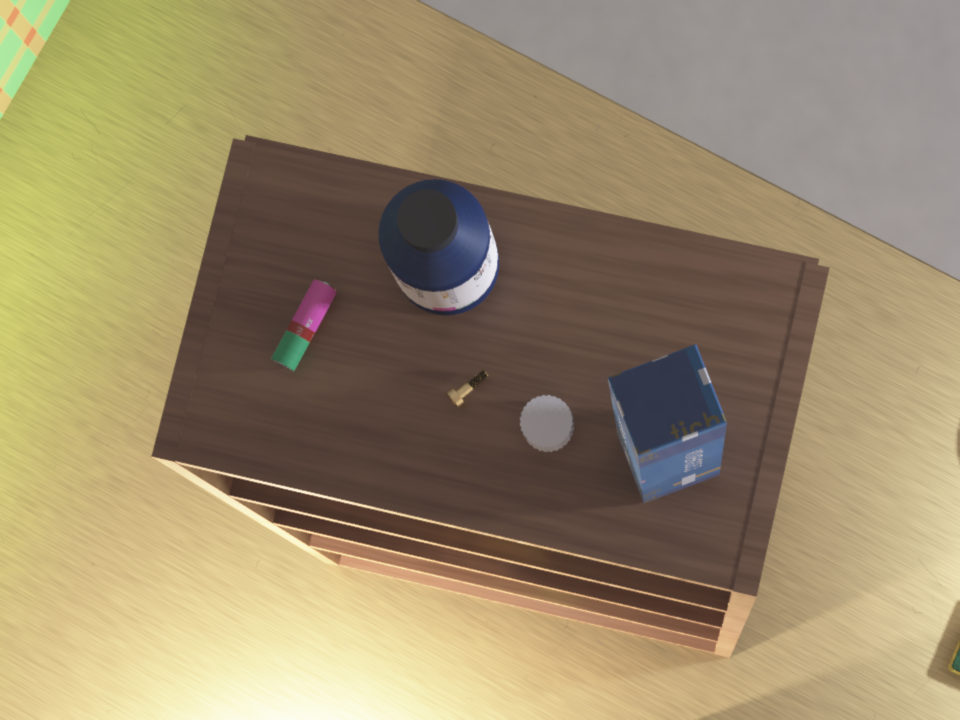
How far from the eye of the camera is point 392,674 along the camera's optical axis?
2087 millimetres

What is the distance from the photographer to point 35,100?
7.176ft

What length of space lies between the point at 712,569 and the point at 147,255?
2.960 feet

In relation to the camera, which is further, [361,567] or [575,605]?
[361,567]

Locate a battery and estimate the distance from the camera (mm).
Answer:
(304, 324), 1399 mm

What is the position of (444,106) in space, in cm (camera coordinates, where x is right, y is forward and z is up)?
(-3.0, 215.9, 21.2)

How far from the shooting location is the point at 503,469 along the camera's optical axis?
1.392m

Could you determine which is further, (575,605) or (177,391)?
(575,605)

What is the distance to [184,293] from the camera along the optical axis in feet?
7.056

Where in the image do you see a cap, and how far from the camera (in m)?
(547, 423), 1.375 m

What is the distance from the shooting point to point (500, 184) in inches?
84.45

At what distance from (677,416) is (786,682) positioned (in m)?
0.927

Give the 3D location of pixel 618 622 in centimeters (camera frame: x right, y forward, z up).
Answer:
(11.1, 206.7, -21.0)

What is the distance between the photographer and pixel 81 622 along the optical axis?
2113 mm

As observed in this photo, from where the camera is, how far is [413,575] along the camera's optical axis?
2.086m

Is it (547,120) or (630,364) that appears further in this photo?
(547,120)

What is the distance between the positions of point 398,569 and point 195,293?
704mm

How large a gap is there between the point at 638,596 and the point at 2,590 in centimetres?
63.9

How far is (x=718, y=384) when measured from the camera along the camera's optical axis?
1.391 m
